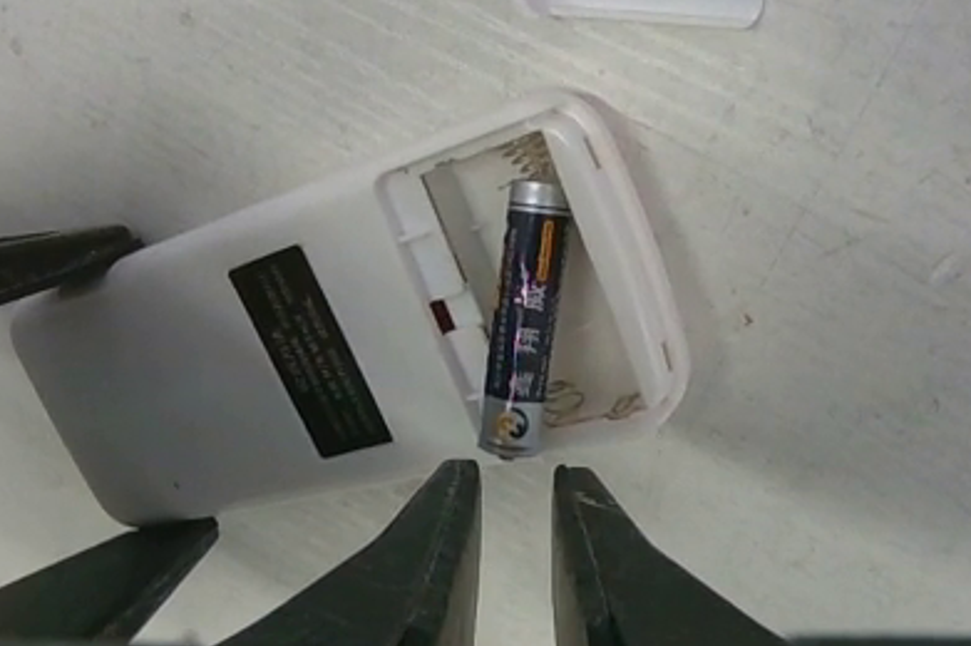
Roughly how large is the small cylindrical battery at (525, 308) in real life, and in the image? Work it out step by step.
True size ≈ 4.5 cm
Opposite edges: (506, 455), (542, 182)
Apparent size = sqrt((542 - 506)^2 + (455 - 182)^2) = 275 px
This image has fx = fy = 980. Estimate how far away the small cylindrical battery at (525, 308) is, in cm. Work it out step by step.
Depth = focal length * true size / apparent size = 980 * 4.5 / 275 = 16.0 cm
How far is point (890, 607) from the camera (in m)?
0.175
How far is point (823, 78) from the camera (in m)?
0.137
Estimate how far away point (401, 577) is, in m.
0.097
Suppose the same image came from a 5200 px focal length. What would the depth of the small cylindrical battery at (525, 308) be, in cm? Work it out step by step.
Depth = focal length * true size / apparent size = 5200 * 4.5 / 275 = 85.1 cm
